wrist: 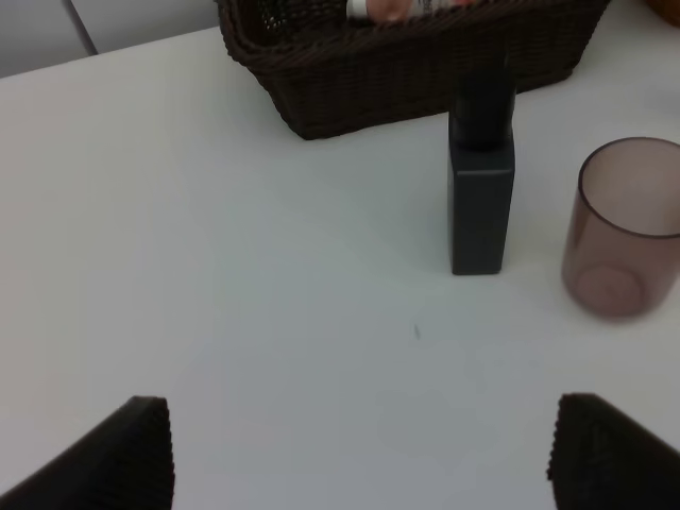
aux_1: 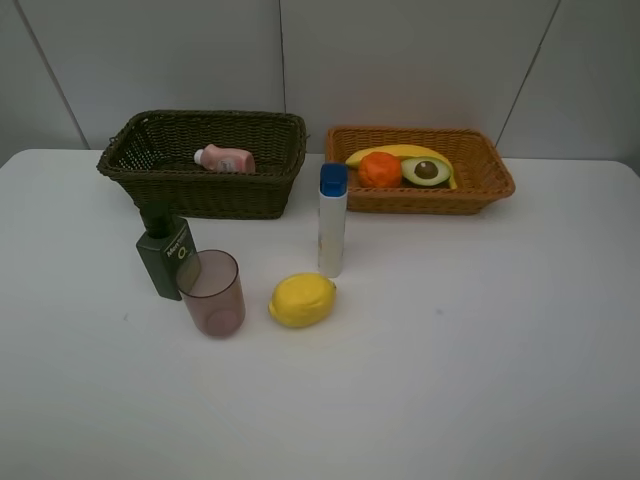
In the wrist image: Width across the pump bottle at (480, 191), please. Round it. My estimate is 3 centimeters.
